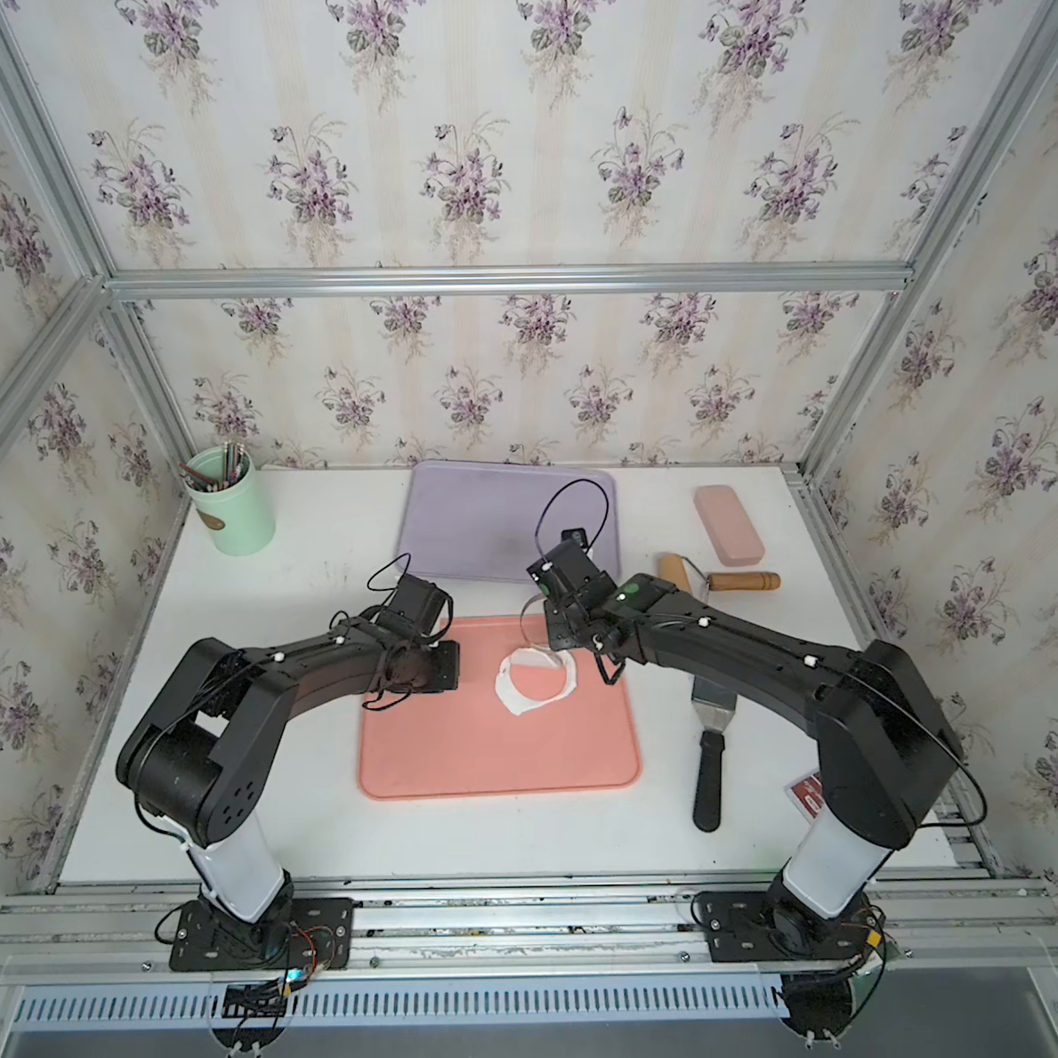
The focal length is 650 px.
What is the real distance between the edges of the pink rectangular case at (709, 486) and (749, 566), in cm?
17.3
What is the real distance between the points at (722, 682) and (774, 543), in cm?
64.2
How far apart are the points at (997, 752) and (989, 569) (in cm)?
24.0
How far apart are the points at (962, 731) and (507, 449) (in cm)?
83.4
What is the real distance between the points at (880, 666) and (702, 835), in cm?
44.9
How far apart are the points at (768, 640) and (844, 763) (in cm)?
10.8
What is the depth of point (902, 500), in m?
1.043
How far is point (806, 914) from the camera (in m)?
0.640
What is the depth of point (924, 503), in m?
0.995
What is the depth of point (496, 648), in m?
0.983
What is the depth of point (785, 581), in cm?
105.7
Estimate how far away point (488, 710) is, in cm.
92.2
